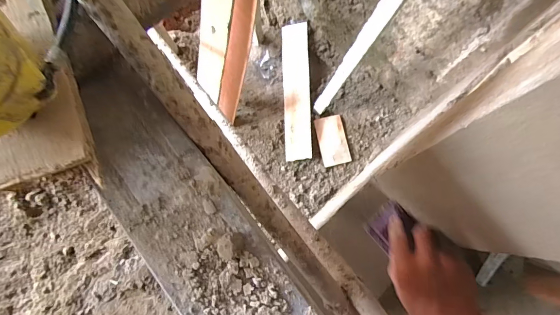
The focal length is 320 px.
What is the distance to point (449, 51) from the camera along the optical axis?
2.624 feet

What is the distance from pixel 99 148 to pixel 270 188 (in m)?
0.238

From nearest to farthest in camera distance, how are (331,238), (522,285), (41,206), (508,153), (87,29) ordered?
(508,153) → (87,29) → (331,238) → (522,285) → (41,206)

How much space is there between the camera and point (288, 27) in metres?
1.237

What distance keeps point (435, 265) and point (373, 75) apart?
0.931 m

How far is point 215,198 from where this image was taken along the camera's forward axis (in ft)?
0.744

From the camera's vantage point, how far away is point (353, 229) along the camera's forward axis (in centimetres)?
46.6

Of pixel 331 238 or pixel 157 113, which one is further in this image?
pixel 331 238

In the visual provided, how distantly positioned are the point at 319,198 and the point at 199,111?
0.932 metres

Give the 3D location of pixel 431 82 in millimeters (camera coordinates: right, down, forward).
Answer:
(451, -222, 930)

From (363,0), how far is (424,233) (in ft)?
2.453

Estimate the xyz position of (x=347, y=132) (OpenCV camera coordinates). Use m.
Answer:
(0.255, -0.091, 1.179)

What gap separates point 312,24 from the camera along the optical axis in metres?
1.201

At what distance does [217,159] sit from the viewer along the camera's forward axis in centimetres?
24.1

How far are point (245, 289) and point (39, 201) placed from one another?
1.362 meters

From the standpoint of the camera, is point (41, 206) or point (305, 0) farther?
point (41, 206)

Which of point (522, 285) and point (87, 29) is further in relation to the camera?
point (522, 285)

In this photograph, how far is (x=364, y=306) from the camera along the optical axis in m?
0.302

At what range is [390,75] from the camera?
107.2 cm

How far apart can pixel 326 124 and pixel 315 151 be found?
10.8cm

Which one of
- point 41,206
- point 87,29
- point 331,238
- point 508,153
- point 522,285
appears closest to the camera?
point 508,153

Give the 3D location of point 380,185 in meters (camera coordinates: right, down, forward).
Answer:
(0.149, 0.042, 0.461)

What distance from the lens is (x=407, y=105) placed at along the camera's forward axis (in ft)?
3.646
